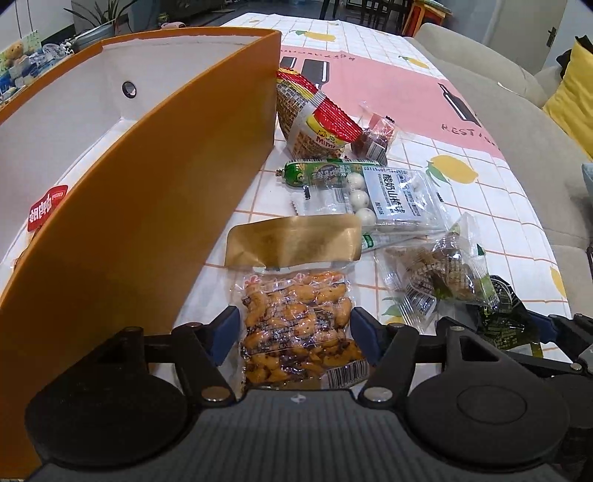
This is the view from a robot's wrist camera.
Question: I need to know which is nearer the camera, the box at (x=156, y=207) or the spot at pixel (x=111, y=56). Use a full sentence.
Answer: For the box at (x=156, y=207) versus the spot at pixel (x=111, y=56), closer to the camera is the box at (x=156, y=207).

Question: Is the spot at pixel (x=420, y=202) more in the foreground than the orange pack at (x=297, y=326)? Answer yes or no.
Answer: No.

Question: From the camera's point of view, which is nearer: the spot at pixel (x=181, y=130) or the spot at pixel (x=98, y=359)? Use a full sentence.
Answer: Between the spot at pixel (x=98, y=359) and the spot at pixel (x=181, y=130), the nearer to the camera turns out to be the spot at pixel (x=98, y=359).

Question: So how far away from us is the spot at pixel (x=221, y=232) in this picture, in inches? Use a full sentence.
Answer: Looking through the camera, the spot at pixel (x=221, y=232) is about 8 in away.

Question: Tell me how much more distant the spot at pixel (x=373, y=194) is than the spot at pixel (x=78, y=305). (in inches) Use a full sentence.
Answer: Relative to the camera, the spot at pixel (x=373, y=194) is deeper than the spot at pixel (x=78, y=305) by 5 in.

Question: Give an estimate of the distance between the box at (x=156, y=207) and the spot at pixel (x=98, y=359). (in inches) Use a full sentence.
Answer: As the crow flies, the box at (x=156, y=207) to the spot at pixel (x=98, y=359) is 3 in.

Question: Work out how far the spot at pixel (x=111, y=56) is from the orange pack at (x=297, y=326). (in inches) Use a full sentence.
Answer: distance from the spot at pixel (x=111, y=56) to the orange pack at (x=297, y=326) is roughly 13 in

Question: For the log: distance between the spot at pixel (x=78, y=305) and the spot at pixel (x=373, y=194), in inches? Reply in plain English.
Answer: Straight-line distance, the spot at pixel (x=78, y=305) to the spot at pixel (x=373, y=194): 7 in.

